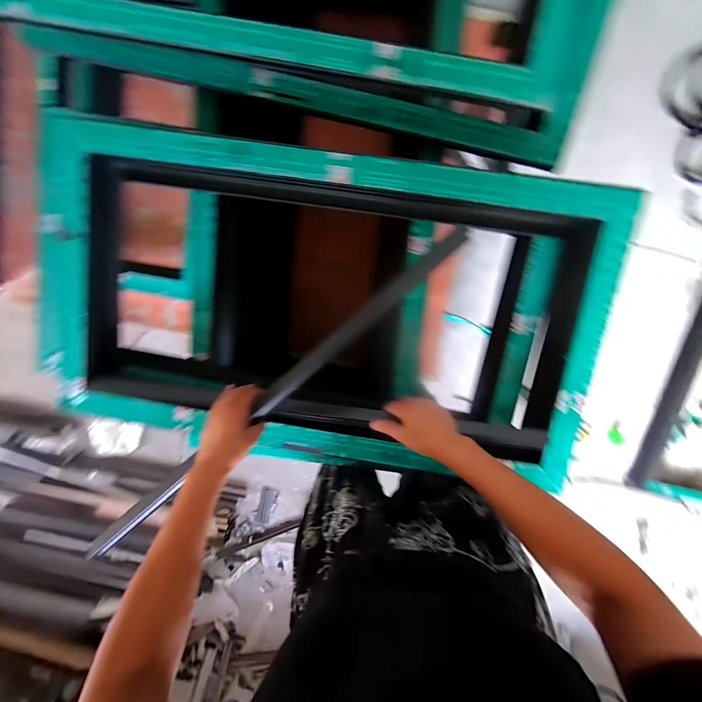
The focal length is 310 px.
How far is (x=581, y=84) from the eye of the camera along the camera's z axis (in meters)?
0.47

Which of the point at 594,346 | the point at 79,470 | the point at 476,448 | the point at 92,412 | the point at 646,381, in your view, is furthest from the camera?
the point at 79,470

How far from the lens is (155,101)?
4.047ft

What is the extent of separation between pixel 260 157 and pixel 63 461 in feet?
5.74

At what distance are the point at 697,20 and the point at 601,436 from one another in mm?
1516

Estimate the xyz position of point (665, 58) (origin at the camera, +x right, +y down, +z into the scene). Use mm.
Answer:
(1109, -1030, 1083)

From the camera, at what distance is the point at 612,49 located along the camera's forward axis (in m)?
1.10

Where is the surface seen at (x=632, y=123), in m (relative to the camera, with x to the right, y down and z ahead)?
(1.072, -0.866, 1.168)

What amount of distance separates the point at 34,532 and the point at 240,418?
2018mm

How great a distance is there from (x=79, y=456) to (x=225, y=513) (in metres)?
0.75

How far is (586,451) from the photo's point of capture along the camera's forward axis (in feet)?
4.38

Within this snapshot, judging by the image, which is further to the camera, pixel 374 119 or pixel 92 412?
pixel 92 412

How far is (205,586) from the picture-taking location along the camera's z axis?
1.45 m

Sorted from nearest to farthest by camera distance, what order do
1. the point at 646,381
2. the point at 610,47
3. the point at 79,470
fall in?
the point at 610,47
the point at 646,381
the point at 79,470

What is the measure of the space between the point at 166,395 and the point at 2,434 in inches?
65.17

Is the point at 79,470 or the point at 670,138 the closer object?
the point at 670,138

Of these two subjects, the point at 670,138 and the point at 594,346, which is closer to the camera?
the point at 594,346

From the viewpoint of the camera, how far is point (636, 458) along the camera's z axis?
1.33 metres

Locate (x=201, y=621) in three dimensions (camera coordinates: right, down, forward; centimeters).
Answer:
(-74.1, 134.2, 152.5)

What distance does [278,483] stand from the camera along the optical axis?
1.46 m

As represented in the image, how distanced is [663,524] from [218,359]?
1.98 meters

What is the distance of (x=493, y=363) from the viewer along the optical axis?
0.58 m

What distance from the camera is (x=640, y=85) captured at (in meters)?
1.13
